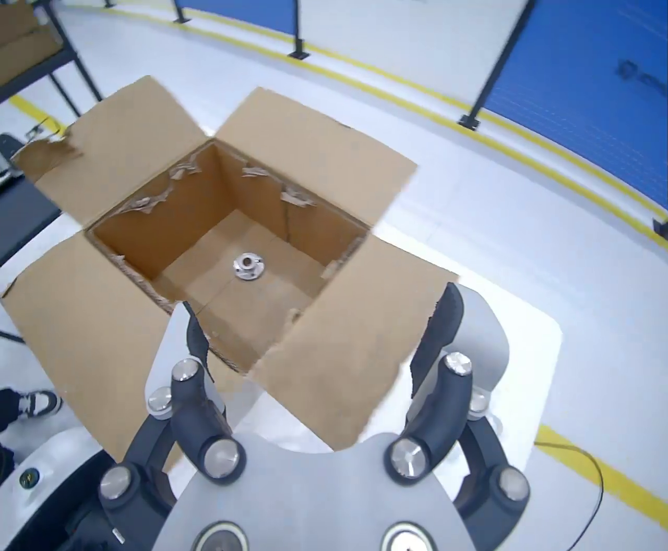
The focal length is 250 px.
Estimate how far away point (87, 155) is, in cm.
30.6
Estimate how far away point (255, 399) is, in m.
0.378
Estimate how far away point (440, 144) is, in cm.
162.3
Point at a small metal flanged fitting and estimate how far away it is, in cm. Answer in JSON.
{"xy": [249, 266], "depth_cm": 45.5}
